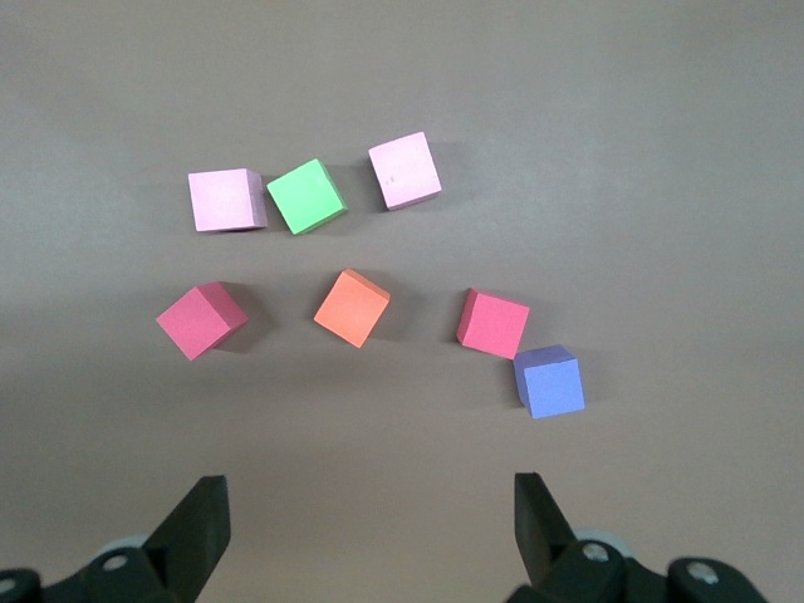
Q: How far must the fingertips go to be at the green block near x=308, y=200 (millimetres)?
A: 392 mm
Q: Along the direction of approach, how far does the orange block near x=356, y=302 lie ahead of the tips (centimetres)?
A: 36.1 cm
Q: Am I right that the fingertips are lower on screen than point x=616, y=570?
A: No
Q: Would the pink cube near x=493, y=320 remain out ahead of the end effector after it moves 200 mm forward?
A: Yes
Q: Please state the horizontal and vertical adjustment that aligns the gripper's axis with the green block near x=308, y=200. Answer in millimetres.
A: 86 mm left, 127 mm up
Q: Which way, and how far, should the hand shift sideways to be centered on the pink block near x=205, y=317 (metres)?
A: 0.203 m left
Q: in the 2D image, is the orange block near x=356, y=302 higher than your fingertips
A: Yes
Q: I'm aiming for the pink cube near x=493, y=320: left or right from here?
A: Right
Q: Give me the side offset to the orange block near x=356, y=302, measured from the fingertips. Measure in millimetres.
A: 38 mm left
